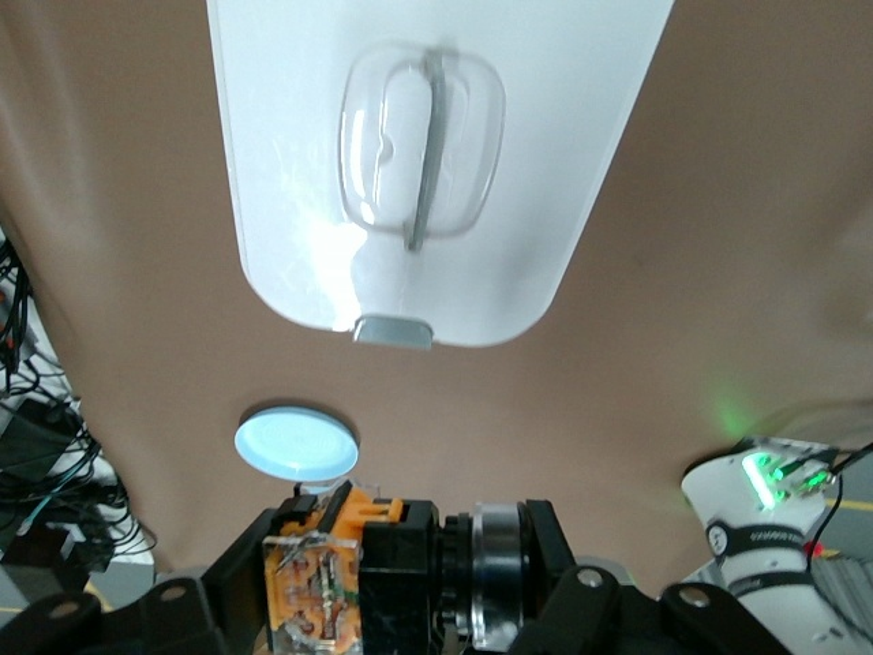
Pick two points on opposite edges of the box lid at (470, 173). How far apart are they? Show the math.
Physical span ≈ 24.1 cm
Edge pixels: (228, 173), (606, 173)
Span in pixels = 606 - 228 = 378 px
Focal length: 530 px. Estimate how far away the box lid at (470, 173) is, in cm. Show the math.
Distance = focal length · physical span / span in pixels = 530 · 24.1 / 378 = 33.8 cm
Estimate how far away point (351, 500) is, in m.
0.142
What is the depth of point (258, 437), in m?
0.805
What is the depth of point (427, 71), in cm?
28.9
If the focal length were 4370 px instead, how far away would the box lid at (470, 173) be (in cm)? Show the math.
Distance = focal length · physical span / span in pixels = 4370 · 24.1 / 378 = 278.6 cm
